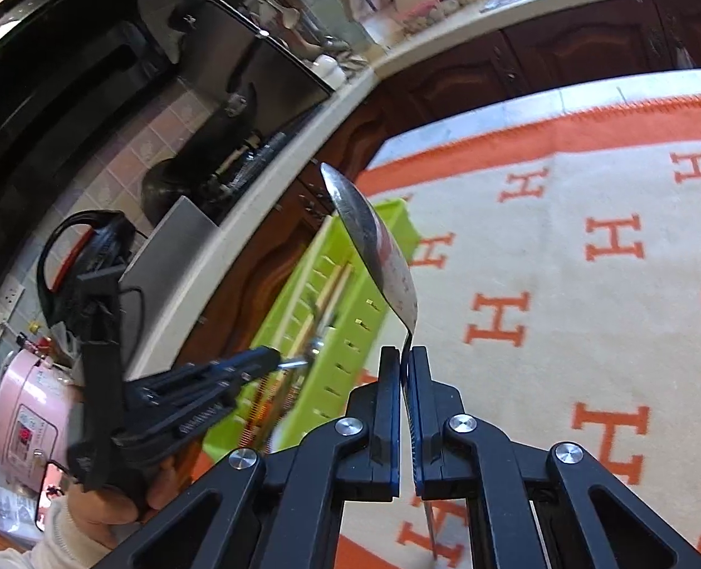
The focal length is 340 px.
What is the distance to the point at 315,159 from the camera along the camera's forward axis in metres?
0.676

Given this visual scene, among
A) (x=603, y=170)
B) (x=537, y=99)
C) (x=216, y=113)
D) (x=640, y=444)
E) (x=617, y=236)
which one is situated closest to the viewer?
(x=640, y=444)

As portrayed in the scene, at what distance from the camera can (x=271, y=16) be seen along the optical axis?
87.2 cm

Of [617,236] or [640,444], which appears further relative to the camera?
[617,236]

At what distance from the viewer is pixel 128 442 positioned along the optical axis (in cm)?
13.7

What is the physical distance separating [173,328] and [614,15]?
3.289ft

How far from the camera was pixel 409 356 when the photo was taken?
116 mm

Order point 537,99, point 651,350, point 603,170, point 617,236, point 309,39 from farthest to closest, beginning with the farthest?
1. point 309,39
2. point 537,99
3. point 603,170
4. point 617,236
5. point 651,350

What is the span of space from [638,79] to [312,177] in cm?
60.5

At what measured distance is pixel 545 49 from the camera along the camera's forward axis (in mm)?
532

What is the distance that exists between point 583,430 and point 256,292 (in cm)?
53.8

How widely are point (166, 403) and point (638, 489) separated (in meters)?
0.268

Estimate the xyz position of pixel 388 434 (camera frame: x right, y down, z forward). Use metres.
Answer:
(0.008, 0.037, 0.079)

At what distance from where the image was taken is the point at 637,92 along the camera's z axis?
10.35 inches

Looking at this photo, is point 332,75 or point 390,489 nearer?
point 390,489

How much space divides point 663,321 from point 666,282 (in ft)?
0.099

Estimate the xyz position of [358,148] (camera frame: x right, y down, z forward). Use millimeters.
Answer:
(12, -320, 772)

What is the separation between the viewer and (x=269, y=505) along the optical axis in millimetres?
68

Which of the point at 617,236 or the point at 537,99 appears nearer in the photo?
the point at 617,236

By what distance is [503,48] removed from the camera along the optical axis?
0.580 m

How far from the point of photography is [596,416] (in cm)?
14.6

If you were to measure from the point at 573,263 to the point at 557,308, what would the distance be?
41 millimetres

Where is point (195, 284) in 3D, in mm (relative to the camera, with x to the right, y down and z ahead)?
(-242, 1, 496)
